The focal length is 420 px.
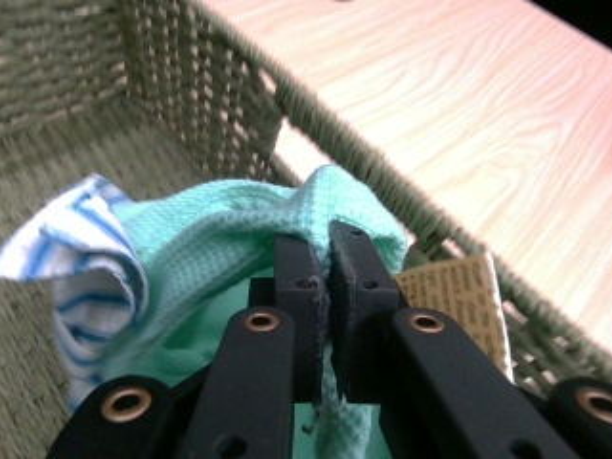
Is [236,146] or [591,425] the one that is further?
[236,146]

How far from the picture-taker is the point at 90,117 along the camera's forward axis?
28.2cm

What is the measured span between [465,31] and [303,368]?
0.516 metres

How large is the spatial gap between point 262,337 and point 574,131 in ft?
1.520

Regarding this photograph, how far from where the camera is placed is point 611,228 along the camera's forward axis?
35.4cm

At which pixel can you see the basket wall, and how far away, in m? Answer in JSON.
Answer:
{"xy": [192, 87], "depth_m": 0.236}

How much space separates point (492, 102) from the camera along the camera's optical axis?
0.418 m

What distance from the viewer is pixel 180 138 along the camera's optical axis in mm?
281

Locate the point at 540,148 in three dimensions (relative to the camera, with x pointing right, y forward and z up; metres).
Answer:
(0.215, 0.394, 0.075)

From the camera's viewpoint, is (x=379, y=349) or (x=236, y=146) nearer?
(x=379, y=349)

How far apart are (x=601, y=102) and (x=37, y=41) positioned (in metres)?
0.533

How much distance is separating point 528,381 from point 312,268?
0.115m

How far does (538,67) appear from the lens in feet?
1.572

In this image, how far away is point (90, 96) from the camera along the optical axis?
0.920 ft

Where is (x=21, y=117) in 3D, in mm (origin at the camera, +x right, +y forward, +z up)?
(-184, 257, 73)

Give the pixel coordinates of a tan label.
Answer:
[454, 295]

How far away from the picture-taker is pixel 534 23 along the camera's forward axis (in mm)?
539

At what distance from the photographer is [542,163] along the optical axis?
38.1 centimetres

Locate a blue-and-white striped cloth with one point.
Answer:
(81, 259)
